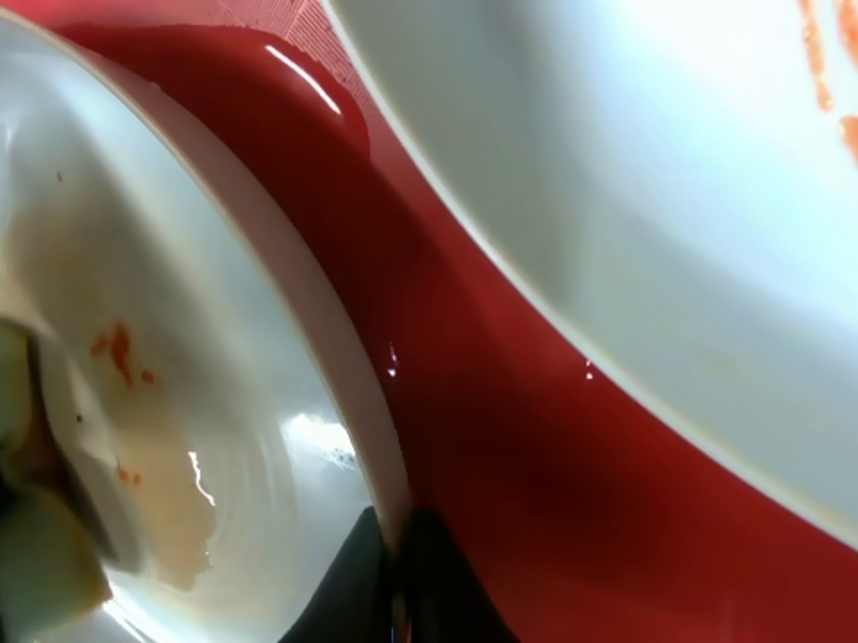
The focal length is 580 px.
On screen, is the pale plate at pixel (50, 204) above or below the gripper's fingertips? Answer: Above
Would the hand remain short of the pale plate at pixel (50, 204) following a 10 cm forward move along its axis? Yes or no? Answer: No
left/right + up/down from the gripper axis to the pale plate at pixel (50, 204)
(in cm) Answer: left by 7.9; up by 4.1
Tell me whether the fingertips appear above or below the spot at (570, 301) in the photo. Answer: Below
